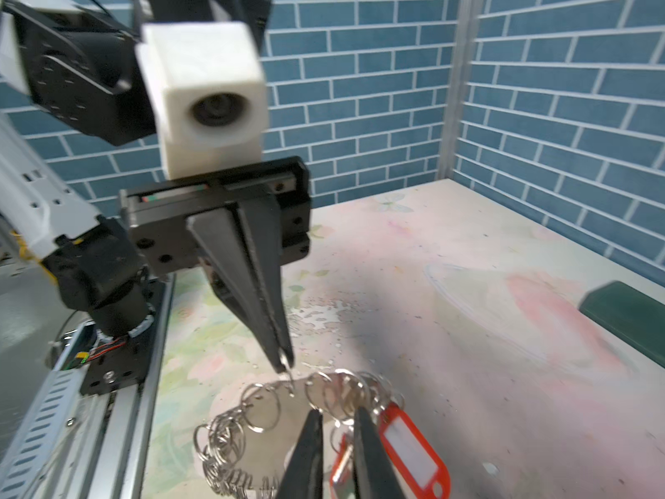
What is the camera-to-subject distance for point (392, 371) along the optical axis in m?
0.332

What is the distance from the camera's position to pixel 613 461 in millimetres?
245

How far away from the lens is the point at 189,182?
0.152 metres

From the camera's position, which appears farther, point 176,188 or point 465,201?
point 465,201

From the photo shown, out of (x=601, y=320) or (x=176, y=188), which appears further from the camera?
(x=601, y=320)

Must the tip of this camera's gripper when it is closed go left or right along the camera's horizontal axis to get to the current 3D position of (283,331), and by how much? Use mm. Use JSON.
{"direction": "left", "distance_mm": 23}

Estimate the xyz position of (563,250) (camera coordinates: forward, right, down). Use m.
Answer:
(0.501, 0.414, 0.001)

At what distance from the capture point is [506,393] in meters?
0.302

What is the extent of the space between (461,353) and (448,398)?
65 mm

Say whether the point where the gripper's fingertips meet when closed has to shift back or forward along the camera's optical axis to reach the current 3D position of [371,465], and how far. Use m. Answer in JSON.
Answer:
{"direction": "back", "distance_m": 0.026}

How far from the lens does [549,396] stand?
0.970ft

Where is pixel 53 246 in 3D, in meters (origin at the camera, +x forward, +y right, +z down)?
(0.298, -0.294, -0.003)

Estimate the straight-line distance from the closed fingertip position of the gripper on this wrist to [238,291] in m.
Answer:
0.069

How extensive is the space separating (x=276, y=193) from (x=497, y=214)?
0.591 meters

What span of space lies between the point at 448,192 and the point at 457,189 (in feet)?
0.101

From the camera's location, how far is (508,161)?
659 millimetres

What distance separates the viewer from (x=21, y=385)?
35.1 cm

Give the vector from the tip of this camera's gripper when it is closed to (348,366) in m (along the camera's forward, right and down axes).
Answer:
(0.248, 0.020, 0.081)

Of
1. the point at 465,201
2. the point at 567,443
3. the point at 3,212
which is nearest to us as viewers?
the point at 567,443

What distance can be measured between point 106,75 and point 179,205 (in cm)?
11.6

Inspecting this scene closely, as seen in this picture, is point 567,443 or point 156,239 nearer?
point 156,239

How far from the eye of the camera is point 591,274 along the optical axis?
0.446 meters

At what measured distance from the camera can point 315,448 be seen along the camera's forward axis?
7.3cm

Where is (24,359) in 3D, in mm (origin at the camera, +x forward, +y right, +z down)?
(381, -421, 141)

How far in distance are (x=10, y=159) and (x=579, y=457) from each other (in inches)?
23.99

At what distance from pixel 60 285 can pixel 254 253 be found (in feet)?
1.045

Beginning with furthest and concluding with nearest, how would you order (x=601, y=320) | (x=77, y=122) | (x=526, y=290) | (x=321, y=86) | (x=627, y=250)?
(x=321, y=86), (x=627, y=250), (x=526, y=290), (x=601, y=320), (x=77, y=122)
